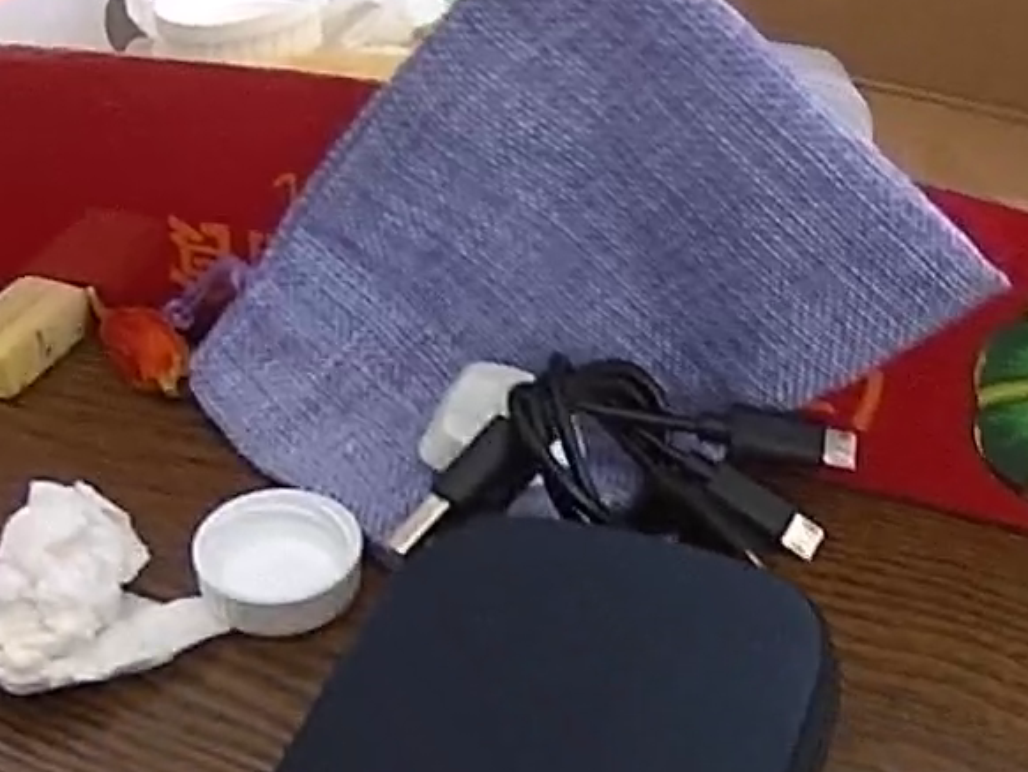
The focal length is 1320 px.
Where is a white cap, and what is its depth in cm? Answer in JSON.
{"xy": [281, 559], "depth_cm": 22.2}
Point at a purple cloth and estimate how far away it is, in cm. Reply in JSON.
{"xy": [578, 219], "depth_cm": 22.8}
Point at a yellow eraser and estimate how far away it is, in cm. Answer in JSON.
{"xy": [13, 343], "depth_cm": 26.3}
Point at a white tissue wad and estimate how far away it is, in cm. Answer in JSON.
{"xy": [52, 582], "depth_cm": 20.0}
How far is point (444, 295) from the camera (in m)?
0.252
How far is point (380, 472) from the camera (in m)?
0.245
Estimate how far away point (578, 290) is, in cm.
24.0
